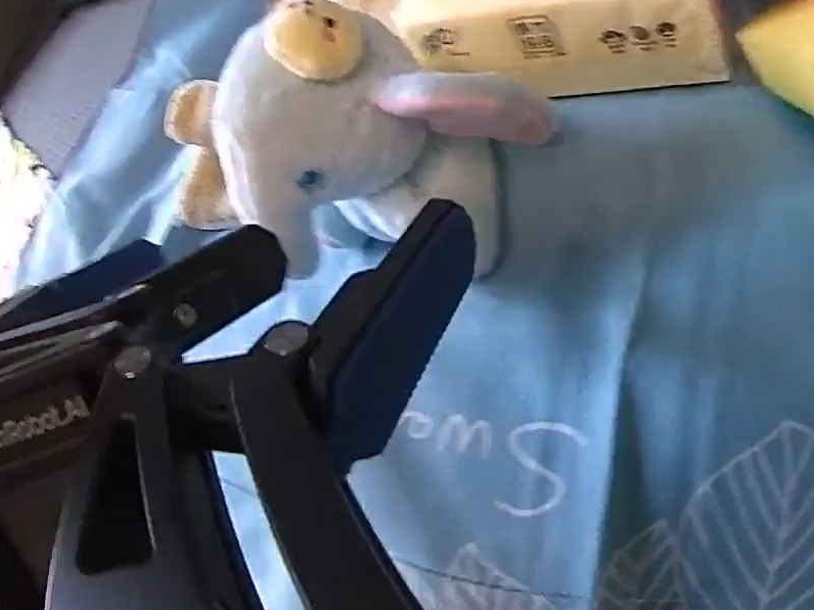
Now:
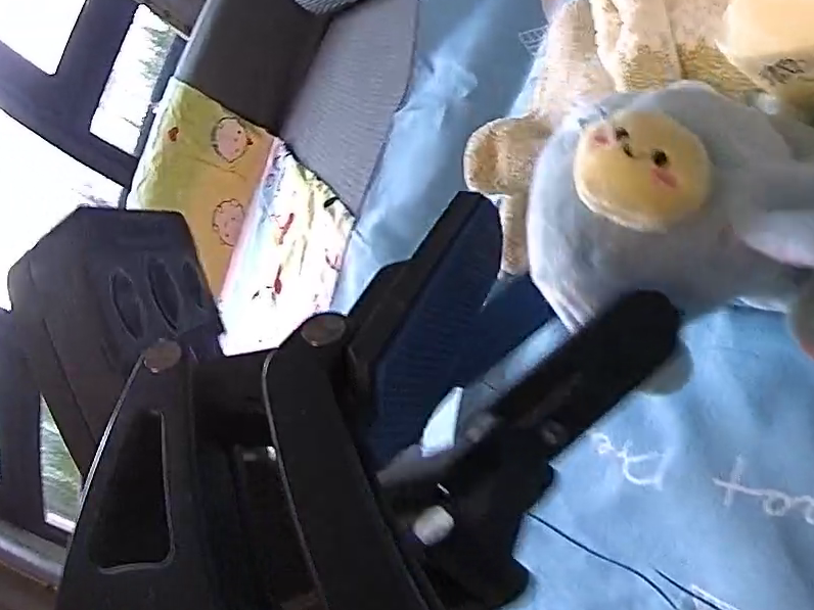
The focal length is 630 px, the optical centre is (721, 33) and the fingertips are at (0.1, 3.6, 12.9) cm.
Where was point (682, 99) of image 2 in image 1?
[353, 11]
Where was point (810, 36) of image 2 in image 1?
[459, 9]
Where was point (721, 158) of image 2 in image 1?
[371, 49]
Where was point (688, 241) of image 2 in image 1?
[335, 94]
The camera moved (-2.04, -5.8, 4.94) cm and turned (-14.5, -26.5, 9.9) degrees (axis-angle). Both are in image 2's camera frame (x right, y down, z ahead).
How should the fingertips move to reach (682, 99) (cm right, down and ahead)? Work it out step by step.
Match in image 1: (353, 11)
Lens distortion: large, but it mostly cancels out here
Without the rotation = (353, 11) rotated by (14.5, 26.5, -9.9) degrees = (662, -107)
Parallax in y = -107 - 99 = -206 px
Pixels from centre = -107 - 33 = -140 px
Depth = (focal length · move down - pixels from centre · move ahead) / parallax = (630 · (-5.8) - (-140) · 4.94) / (-206) = (-3654 - (-691.6)) / (-206) = -2962.4 / (-206) = 14.4 cm
Right of the camera = (x - centre x) · depth / focal length = (682 - 721) · 14.4 / 630 = -0.9 cm
Down from the camera = (y - centre y) · depth / focal length = (99 - 33) · 14.4 / 630 = 1.5 cm
Offset = (right, down, depth) - fingertips = (-0.9, 1.5, 14.4) - (0.1, 3.6, 12.9) = (-1.0, -2.1, 1.5) cm
Is that point where the fingertips would close? no
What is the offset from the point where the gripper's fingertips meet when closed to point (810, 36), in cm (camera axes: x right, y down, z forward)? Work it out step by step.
Match in image 1: (459, 9)
Lens distortion: large, but it mostly cancels out here
Without the rotation = (459, 9) rotated by (14.5, 26.5, -9.9) degrees = (747, -130)
Parallax in y = -130 - 36 = -166 px
Pixels from centre = -130 - 33 = -163 px
Depth = (focal length · move down - pixels from centre · move ahead) / parallax = (630 · (-5.8) - (-163) · 4.94) / (-166) = (-3654 - (-805.22)) / (-166) = -2848.78 / (-166) = 17.2 cm
Right of the camera = (x - centre x) · depth / focal length = (810 - 721) · 17.2 / 630 = 2.4 cm
Down from the camera = (y - centre y) · depth / focal length = (36 - 33) · 17.2 / 630 = 0.1 cm
Offset = (right, down, depth) - fingertips = (2.4, 0.1, 17.2) - (0.1, 3.6, 12.9) = (2.3, -3.5, 4.3) cm
Is that point where the fingertips would close? no
